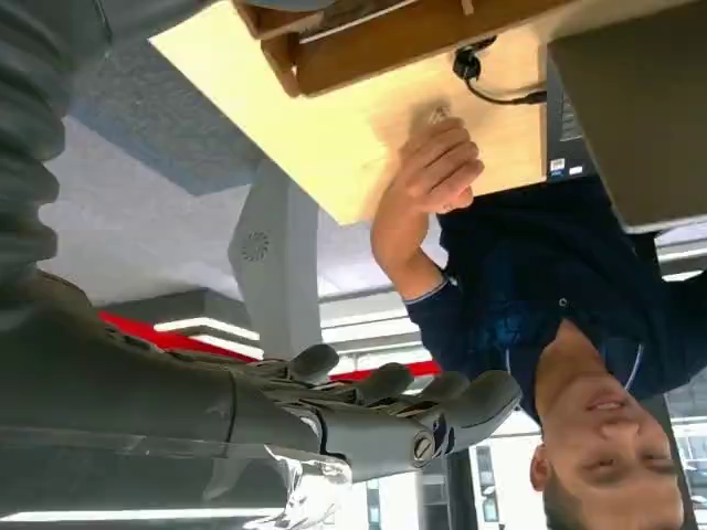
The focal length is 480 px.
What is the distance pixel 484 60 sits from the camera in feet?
1.298

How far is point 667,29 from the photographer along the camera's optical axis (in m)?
0.358

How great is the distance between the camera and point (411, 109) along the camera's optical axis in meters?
0.457

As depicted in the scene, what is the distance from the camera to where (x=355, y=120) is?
0.472 m

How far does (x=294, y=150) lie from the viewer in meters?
0.517

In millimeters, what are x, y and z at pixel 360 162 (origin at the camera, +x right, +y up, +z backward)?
(9, 115, -540)

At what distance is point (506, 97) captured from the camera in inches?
17.40

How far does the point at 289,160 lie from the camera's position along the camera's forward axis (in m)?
0.531

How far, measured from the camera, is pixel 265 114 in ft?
1.513

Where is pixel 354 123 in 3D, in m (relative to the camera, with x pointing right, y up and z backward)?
(0.001, 0.141, -0.475)

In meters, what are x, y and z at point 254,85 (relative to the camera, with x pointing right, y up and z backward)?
(-0.086, 0.158, -0.425)

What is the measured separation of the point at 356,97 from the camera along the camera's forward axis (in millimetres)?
442
